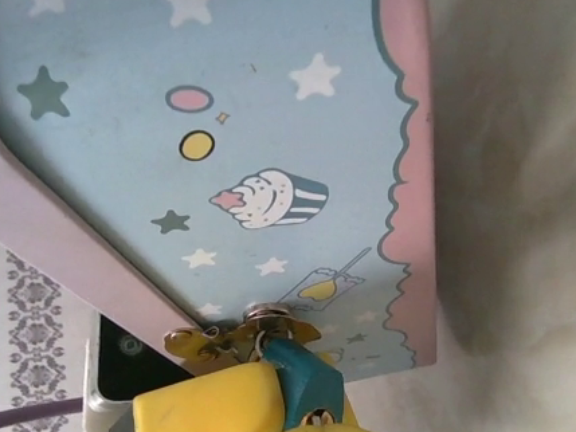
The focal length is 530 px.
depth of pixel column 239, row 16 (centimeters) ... 7
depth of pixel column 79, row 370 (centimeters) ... 76
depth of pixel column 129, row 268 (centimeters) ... 10
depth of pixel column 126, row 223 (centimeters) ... 9
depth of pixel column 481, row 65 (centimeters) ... 16
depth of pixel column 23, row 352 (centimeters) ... 76
